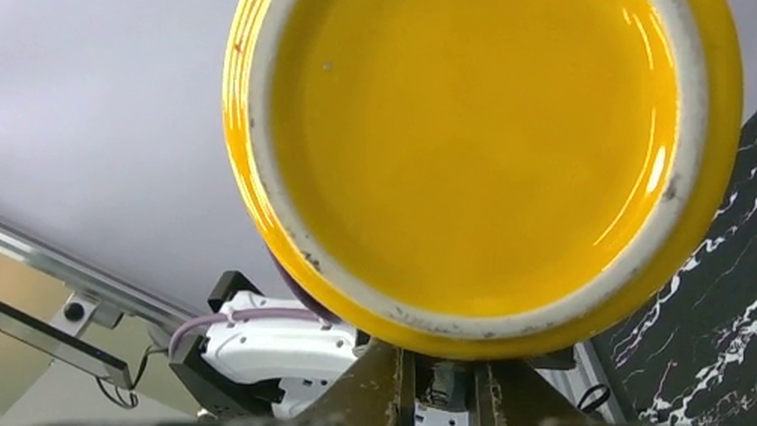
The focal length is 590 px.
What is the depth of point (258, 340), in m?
0.441
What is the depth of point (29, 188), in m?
0.724
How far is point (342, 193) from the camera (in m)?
0.092
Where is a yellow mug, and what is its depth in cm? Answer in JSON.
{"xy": [483, 76], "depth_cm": 8.9}
